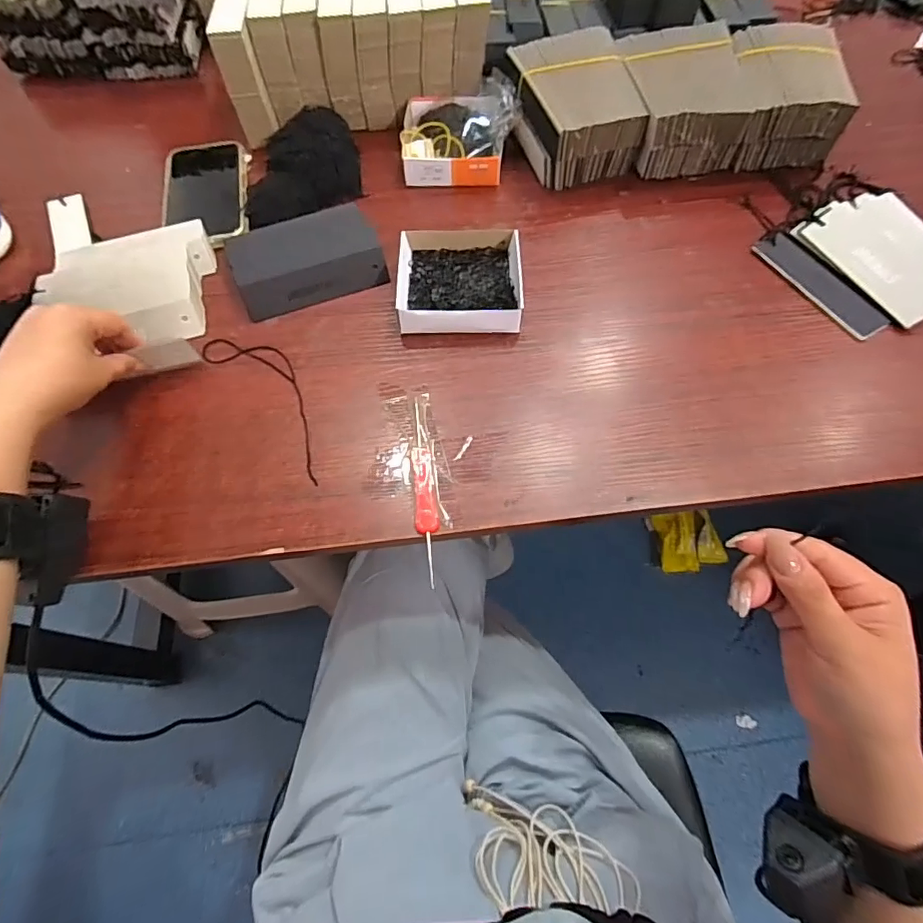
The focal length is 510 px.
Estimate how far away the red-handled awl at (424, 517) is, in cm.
36.0
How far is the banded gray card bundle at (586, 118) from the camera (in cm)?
51.4
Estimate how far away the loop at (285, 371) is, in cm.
41.1
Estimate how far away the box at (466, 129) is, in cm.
52.8
